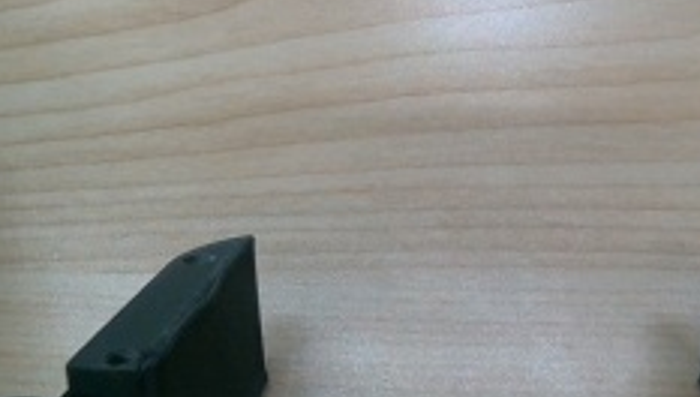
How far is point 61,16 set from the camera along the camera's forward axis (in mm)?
158

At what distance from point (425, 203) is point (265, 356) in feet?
0.129

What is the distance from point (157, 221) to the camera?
0.411 ft

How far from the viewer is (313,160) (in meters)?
0.129

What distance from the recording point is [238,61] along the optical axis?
0.145m

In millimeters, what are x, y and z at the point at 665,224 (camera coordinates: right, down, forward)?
(57, 5, 113)

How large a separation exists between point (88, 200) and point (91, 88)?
28mm

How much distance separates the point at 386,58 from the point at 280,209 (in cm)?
4.2

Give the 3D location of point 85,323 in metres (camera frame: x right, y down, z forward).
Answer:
(-0.044, 0.021, 0.115)

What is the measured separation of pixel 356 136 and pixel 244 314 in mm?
54

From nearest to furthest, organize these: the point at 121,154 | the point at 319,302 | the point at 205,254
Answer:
the point at 205,254 < the point at 319,302 < the point at 121,154

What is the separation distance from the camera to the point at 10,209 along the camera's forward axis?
130mm

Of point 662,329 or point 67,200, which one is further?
point 67,200

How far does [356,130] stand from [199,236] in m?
0.036

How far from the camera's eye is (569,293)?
10.8 cm

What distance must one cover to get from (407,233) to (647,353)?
4.6cm

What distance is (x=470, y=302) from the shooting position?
109 millimetres

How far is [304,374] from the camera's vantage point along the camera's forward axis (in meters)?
0.106

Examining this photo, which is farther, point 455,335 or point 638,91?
point 638,91

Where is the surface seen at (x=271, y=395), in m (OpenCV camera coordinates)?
(-0.012, 0.031, 0.105)

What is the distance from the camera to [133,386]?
6.5 cm

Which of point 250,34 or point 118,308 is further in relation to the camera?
point 250,34

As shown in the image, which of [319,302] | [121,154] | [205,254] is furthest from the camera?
[121,154]
